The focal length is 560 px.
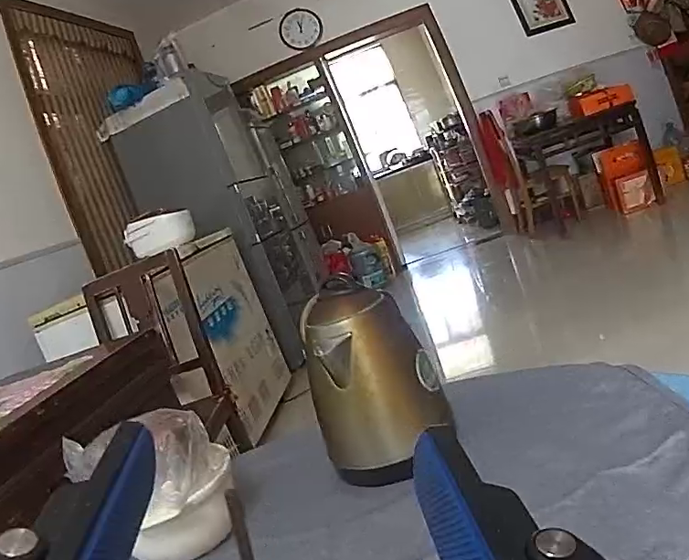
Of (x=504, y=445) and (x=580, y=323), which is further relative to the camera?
(x=580, y=323)

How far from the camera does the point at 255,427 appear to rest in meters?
2.32

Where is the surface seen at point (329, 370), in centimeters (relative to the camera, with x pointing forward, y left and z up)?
(62.0, 1.6, -10.0)

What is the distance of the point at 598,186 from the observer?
13.617ft

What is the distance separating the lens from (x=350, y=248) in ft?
14.72

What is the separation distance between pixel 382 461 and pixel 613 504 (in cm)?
27.1

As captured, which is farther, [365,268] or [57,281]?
[365,268]

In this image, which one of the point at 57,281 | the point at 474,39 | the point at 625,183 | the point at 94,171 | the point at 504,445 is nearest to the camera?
the point at 504,445

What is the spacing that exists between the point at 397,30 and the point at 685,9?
2.69m

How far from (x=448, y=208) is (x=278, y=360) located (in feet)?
9.30

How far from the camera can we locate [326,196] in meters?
4.81

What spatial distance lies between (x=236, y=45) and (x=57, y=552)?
5.05m

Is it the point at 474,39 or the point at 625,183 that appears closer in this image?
the point at 625,183

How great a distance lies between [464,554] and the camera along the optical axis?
0.09 meters

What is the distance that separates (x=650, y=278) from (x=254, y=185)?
7.562 ft

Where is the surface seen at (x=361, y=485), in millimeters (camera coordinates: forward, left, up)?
(639, -24, -243)

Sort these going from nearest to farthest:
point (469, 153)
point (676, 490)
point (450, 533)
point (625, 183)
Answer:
point (450, 533) < point (676, 490) < point (625, 183) < point (469, 153)

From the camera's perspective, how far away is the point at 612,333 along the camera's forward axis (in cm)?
209.8

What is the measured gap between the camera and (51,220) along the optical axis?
239.3cm

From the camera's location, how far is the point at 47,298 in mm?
2217

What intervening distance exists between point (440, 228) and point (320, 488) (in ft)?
15.32

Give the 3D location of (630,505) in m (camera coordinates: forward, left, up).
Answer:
(0.422, -0.258, -0.195)

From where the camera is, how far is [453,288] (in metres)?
3.64
